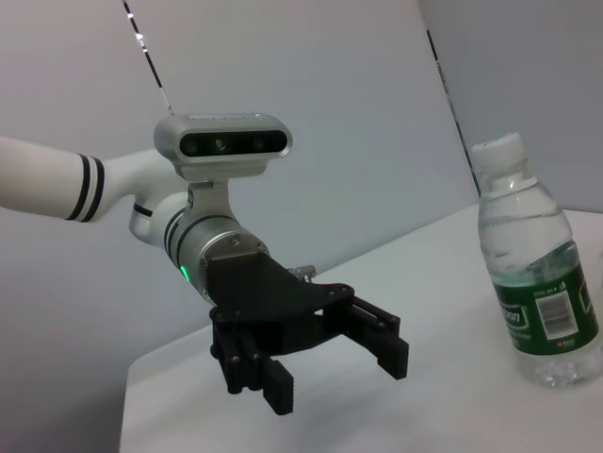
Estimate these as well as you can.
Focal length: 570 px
camera to pixel (97, 438) distance pls
Round it. -> 82 centimeters
In this picture, how far from the camera is pixel (458, 203)? Round it. -> 92 centimeters
Let me know the depth of pixel (527, 371). Round it. -> 42 centimeters
is pixel (559, 248) more distant from the lens than pixel (340, 421) -> no
Find out if pixel (209, 15) is farther than 30 centimeters from the camera -> yes
